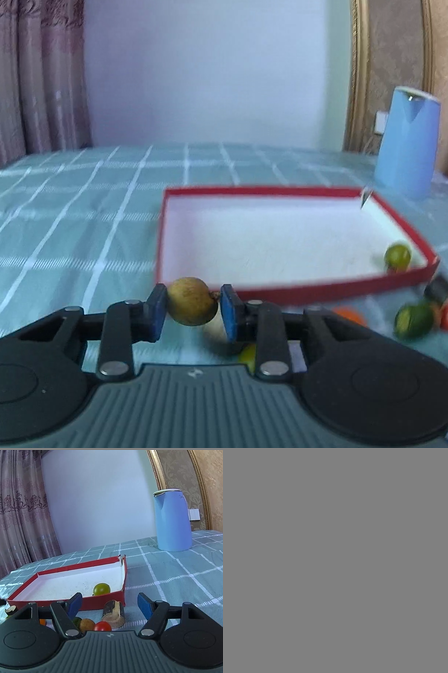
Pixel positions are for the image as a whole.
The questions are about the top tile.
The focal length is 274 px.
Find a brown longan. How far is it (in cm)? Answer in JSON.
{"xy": [191, 301], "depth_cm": 13.8}
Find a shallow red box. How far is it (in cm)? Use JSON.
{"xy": [290, 298], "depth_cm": 20.7}
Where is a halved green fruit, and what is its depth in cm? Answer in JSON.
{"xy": [413, 320], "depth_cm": 16.7}
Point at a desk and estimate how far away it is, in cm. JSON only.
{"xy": [56, 227], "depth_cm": 33.2}
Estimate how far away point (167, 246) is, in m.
0.299
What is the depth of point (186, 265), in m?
0.271
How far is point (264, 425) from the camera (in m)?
0.042
